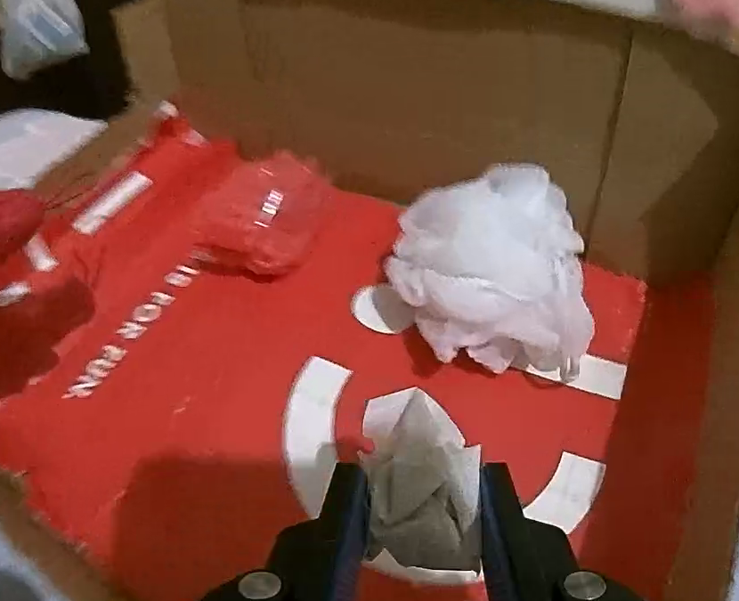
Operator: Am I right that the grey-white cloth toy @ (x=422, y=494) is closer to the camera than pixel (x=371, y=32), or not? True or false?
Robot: True
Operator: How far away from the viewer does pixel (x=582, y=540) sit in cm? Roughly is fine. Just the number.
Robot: 18
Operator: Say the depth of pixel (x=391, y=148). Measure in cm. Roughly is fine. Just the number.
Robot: 30
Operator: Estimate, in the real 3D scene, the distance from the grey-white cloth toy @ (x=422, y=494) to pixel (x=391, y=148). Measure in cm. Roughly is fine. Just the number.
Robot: 23
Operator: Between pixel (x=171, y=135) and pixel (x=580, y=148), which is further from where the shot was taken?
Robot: pixel (x=171, y=135)
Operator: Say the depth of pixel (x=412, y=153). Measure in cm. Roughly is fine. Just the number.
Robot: 30
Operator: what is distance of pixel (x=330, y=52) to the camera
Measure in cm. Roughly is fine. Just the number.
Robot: 28
